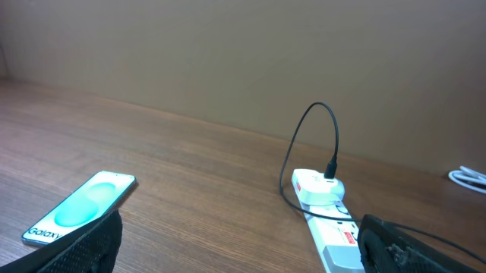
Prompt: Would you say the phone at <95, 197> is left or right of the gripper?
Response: Left

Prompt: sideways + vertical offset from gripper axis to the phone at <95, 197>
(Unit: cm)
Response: Left 21.0 cm and down 15.5 cm

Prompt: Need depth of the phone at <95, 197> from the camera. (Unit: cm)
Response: Roughly 35.1 cm

